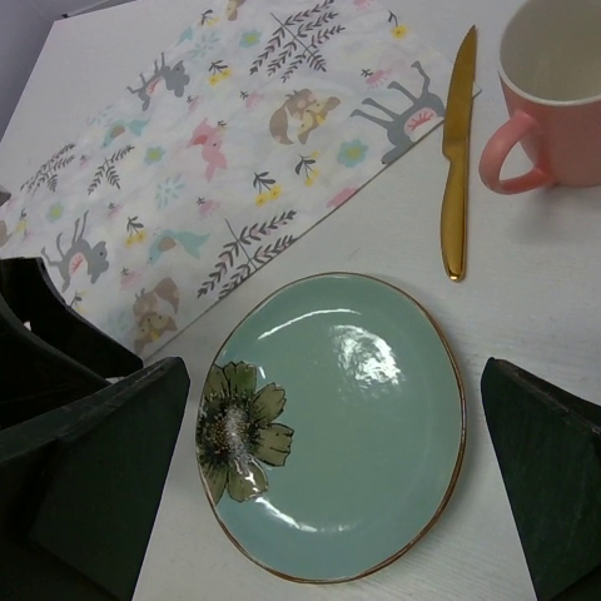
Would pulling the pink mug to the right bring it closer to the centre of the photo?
no
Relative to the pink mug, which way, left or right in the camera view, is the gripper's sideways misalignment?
left
